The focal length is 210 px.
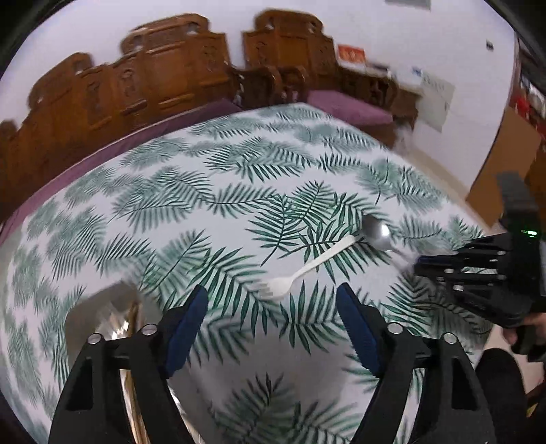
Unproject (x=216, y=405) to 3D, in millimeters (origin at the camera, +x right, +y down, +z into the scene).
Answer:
(-53, 163, 143)

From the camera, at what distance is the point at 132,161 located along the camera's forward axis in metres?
0.424

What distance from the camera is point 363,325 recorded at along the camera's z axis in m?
0.082

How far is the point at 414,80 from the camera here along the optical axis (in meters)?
1.039

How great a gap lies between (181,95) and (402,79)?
5.470ft

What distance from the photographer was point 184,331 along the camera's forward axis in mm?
82

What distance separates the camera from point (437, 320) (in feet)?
0.606

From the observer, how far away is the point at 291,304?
213mm

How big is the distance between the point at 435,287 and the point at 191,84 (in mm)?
1312

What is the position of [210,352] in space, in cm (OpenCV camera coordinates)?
(-6.2, 11.9, 17.8)

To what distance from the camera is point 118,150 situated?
2.428 ft

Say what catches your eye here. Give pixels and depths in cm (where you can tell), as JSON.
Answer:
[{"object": "metal container", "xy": [113, 324], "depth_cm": 17.9}, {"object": "cardboard box", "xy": [505, 161]}, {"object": "fork", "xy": [307, 266], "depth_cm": 24.1}, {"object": "spoon", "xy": [375, 232], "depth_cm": 22.5}]

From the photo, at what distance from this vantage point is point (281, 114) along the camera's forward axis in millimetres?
562

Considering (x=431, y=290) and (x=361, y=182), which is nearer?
(x=431, y=290)

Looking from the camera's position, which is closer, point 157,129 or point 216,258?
point 216,258

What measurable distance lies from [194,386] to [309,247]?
0.209 meters

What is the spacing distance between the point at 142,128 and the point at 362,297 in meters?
1.217

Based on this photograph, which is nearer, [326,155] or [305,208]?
[305,208]
